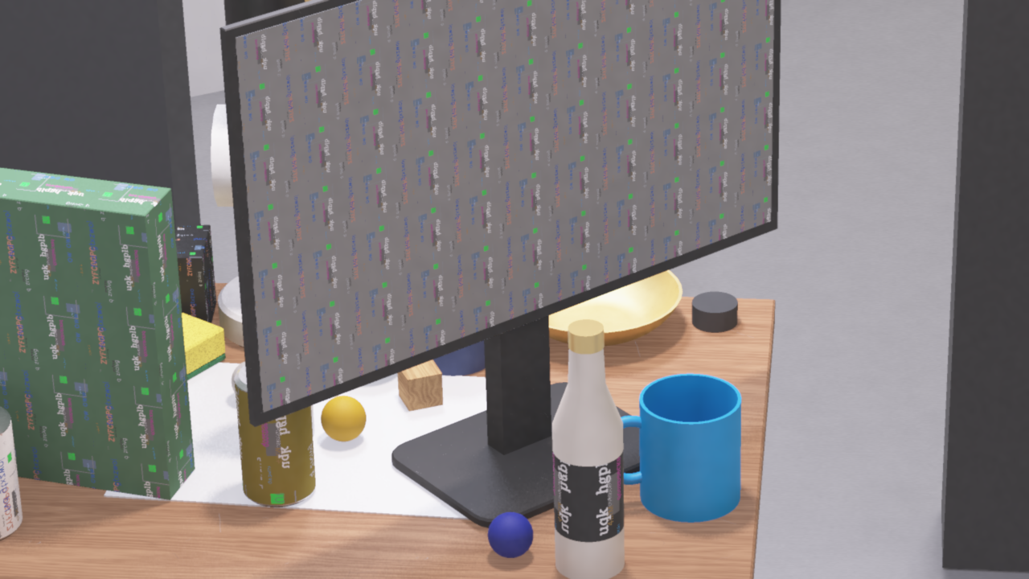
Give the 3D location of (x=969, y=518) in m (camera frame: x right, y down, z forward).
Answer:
(0.602, 0.303, 4.066)

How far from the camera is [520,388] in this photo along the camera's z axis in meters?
2.780

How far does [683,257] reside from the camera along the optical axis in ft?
9.301

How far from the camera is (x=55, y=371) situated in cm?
273.7

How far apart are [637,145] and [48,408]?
1.900 feet

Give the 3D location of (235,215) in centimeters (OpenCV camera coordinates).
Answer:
(-22.7, -6.0, 250.4)

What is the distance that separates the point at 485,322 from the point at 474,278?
4.7 cm

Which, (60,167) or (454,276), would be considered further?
(60,167)

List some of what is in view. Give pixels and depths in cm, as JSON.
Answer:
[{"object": "ball", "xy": [343, 418], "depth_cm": 282.1}, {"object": "cap", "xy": [715, 312], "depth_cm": 301.0}]

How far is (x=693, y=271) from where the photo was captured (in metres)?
4.900

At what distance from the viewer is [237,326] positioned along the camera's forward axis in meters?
3.006

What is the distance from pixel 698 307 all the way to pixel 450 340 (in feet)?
1.329

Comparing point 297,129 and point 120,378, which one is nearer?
point 297,129

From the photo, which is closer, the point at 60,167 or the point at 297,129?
the point at 297,129

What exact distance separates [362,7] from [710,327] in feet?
2.177

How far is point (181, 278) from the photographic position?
9.876ft

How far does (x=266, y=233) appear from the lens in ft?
8.280

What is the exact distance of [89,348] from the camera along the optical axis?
2713 millimetres
